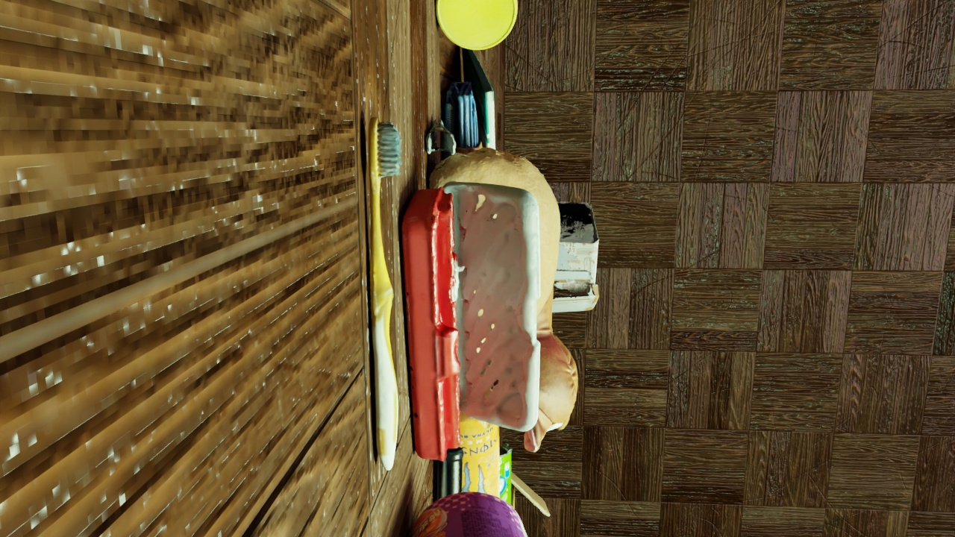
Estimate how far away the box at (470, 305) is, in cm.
50.6
